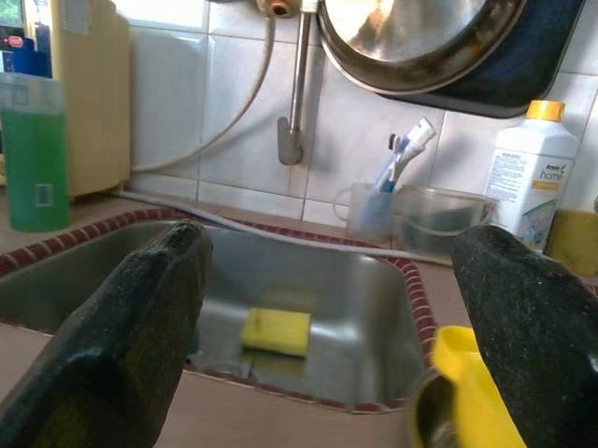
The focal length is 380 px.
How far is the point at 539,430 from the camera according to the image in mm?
67

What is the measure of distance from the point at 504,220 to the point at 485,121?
0.16 m

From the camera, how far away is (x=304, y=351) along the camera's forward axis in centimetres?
51.5

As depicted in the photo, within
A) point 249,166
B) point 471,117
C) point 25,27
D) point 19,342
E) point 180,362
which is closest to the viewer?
point 180,362

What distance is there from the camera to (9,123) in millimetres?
396

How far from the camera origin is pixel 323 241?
1.782 ft

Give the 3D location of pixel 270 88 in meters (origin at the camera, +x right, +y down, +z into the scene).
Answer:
(-0.043, -0.206, 0.590)

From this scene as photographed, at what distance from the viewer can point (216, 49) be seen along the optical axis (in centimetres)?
59.5

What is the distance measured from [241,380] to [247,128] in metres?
0.45

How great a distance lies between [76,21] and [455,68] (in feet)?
1.57

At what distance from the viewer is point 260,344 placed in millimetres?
518

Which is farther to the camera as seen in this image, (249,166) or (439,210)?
(249,166)

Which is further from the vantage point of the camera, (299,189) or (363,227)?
(299,189)

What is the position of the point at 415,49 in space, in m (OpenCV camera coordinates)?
(0.147, -0.213, 0.467)

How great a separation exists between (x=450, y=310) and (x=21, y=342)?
359 millimetres

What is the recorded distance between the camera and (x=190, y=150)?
637mm

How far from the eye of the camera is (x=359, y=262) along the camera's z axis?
0.53 meters
